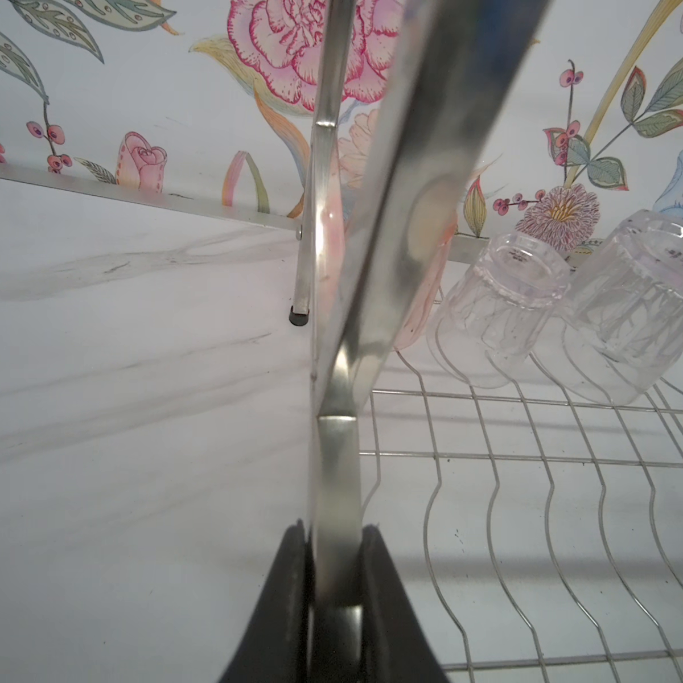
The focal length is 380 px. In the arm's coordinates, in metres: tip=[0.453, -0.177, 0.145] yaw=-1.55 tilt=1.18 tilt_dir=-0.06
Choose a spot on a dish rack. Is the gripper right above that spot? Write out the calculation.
Dish rack: pixel (586, 603)
Spot straight below the gripper: (329, 553)
Gap right in the image ≈ 0.182 m
Gap up in the image ≈ 0.008 m, ignoring height (the point only appears below the landing spot because of the viewpoint)
Image right, in the arm's axes = (cos(yaw), sin(yaw)) = (cos(-1.55), sin(-1.55)) = (0.021, -1.000)
Image up, in the arm's axes = (-sin(yaw), cos(yaw)) = (1.000, 0.021)
Move = gap right × image right + gap up × image up = 0.182 × (0.021, -1.000) + 0.008 × (1.000, 0.021) = (0.012, -0.182) m
Target = tip + move = (0.453, -0.177) + (0.012, -0.182) = (0.465, -0.359) m
Distance to move = √(0.012² + (-0.182)²) = 0.182 m
Lined up (within 0.02 m)? 0.182 ≥ 0.02, so no
